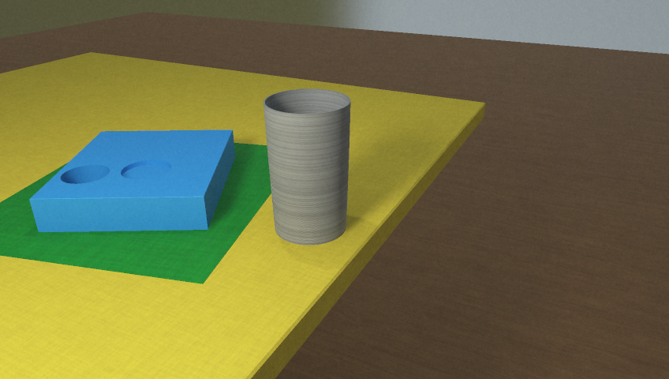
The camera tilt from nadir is 64 degrees.
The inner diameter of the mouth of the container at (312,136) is 77 mm.
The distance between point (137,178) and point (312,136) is 225 mm.
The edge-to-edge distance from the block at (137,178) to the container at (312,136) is 66 mm.
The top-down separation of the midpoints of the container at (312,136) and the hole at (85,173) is 247 mm.
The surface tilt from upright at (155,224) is 0 degrees.
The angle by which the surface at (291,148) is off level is 89 degrees.
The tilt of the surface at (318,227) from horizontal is 88 degrees.
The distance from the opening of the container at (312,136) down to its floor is 130 mm.
